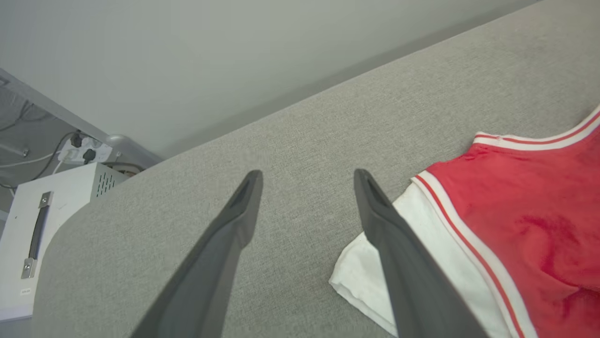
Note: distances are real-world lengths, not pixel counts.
* **distance from the spot at column 65, row 308 to the spot at column 173, row 51:** 376 mm
* **deeper object, the spot at column 65, row 308 vs the spot at column 173, row 51:** the spot at column 173, row 51
* **distance to the spot at column 488, row 49 minus distance to the spot at column 525, row 287:** 142 mm
* **larger camera distance the spot at column 404, row 245 or the spot at column 342, row 245:** the spot at column 342, row 245
